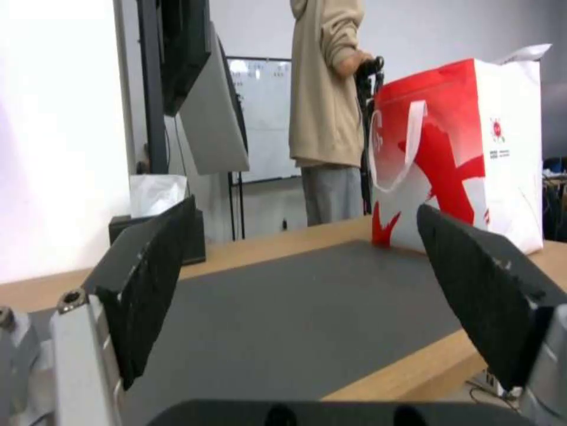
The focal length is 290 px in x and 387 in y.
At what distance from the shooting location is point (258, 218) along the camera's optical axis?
10.721 ft

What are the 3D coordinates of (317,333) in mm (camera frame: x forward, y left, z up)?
(378, -45, -117)

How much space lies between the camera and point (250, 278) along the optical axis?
57.6 cm

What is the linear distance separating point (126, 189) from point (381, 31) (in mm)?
3816

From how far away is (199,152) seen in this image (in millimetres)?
2075

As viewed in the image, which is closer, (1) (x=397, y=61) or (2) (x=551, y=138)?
(2) (x=551, y=138)

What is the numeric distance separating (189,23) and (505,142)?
0.776 m

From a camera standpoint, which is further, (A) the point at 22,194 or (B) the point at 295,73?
(B) the point at 295,73

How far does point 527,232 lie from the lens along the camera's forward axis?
55.1cm

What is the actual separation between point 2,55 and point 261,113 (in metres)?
2.515

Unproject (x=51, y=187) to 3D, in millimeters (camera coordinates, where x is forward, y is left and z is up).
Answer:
(697, 573, 52)

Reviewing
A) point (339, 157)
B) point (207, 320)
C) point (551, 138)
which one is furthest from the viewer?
point (551, 138)

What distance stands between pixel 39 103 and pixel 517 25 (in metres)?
6.316

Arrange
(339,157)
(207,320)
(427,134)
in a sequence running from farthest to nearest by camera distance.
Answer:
(339,157)
(427,134)
(207,320)

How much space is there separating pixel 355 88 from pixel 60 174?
1.142 meters

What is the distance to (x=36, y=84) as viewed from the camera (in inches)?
26.47

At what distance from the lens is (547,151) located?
5.866 feet

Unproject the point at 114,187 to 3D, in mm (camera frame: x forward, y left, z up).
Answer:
(752, 447, 54)

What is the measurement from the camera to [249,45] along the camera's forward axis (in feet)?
10.266

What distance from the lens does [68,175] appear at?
71.0cm

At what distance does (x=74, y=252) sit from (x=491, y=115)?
96.0 centimetres

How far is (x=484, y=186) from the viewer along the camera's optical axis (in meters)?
0.505

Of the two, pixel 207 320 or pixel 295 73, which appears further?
pixel 295 73
